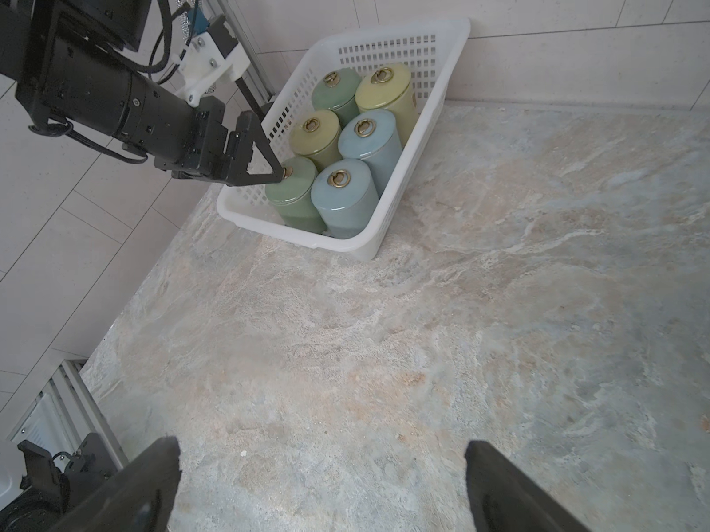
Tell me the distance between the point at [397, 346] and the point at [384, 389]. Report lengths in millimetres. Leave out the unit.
51
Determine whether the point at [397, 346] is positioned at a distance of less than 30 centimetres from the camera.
no
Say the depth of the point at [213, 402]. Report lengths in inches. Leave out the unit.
16.4
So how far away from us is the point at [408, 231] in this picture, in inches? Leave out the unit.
17.3
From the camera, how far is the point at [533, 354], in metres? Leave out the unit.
0.327
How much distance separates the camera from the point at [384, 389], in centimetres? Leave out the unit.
35.5
